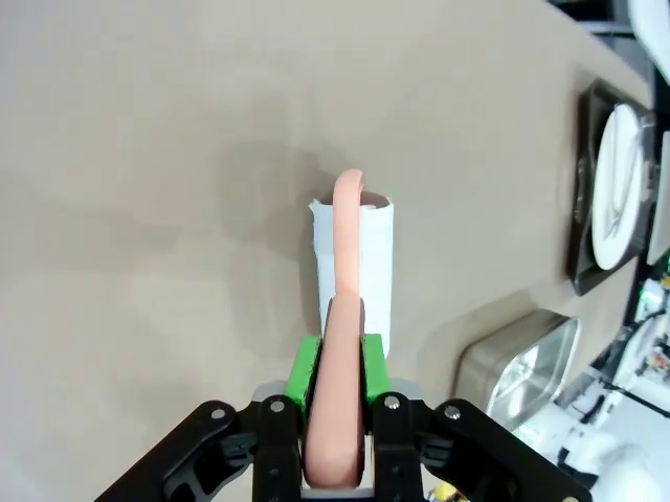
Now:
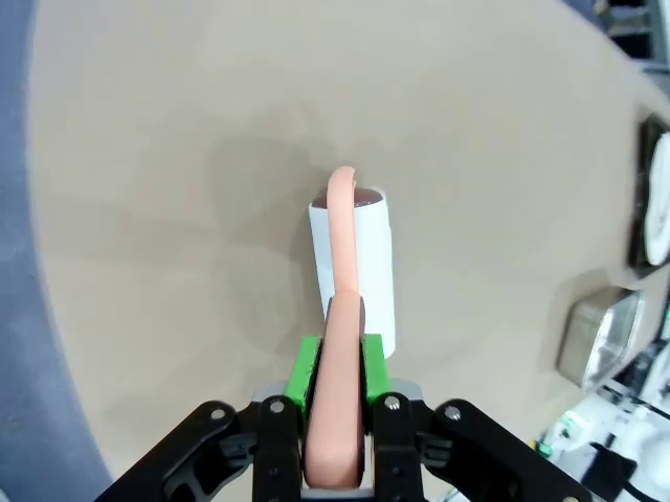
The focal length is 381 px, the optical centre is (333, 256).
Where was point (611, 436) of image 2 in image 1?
[564, 450]
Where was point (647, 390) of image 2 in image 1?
[621, 373]
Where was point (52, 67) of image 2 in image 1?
out of view
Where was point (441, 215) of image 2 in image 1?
[157, 288]
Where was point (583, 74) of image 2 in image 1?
[463, 29]
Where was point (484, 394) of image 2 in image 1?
hidden
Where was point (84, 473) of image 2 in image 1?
out of view
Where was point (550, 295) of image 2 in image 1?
[416, 346]
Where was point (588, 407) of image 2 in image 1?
[540, 419]
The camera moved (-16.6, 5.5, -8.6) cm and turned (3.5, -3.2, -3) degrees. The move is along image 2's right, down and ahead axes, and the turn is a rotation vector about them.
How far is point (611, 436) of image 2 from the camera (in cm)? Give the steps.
Match in image 1: (564, 450)
Lens distortion: too large to triangulate
Estimated depth ≈ 70.4 cm
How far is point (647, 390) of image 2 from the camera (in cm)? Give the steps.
Match in image 1: (621, 373)
Lens distortion: too large to triangulate
Estimated depth ≈ 142.0 cm
